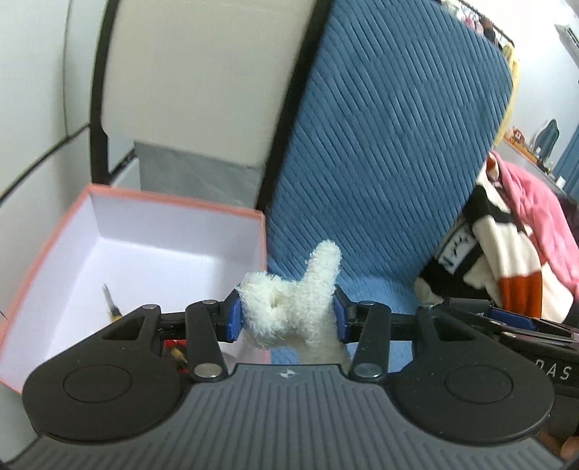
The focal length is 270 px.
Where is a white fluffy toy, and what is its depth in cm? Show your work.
Pixel: (292, 313)
Edge pixels: (244, 314), (332, 306)
Size in pixels = sqrt((332 - 244)^2 + (314 - 306)^2) = 88 px
Actual size: about 4.3 cm
Distance = focal length * actual size / size in pixels = 270 * 4.3 / 88 = 13.2 cm
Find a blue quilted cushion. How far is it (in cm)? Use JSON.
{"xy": [405, 100], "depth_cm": 34.7}
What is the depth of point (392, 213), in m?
0.471
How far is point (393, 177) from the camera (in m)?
0.427
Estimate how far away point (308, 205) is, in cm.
45.0
